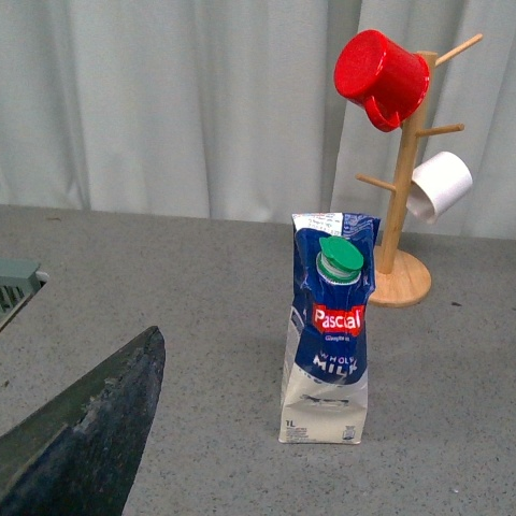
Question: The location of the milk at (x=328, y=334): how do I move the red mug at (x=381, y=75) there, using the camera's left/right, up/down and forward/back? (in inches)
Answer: left 2.2 inches, down 8.6 inches, back 4.1 inches

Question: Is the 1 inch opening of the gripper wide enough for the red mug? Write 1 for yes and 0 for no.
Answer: 0

